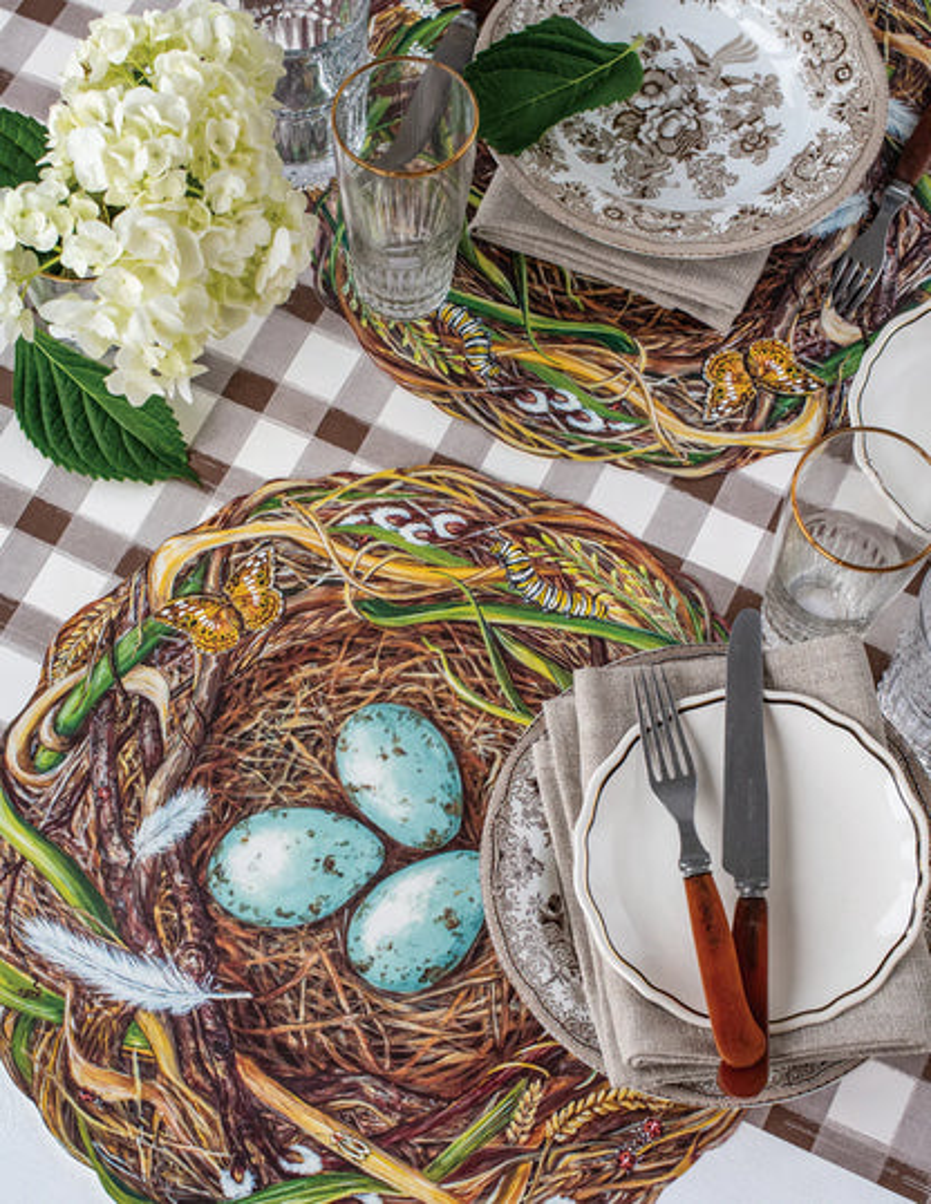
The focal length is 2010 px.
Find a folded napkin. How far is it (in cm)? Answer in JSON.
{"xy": [618, 265], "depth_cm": 115.6}
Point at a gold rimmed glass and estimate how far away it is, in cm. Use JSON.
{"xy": [408, 193], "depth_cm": 110.7}
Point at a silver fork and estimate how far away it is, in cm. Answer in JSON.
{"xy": [697, 869], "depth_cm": 95.1}
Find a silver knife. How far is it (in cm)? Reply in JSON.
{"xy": [746, 833], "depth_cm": 97.0}
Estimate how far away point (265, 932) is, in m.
1.041
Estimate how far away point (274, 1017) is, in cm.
103.0
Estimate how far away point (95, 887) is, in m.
1.056
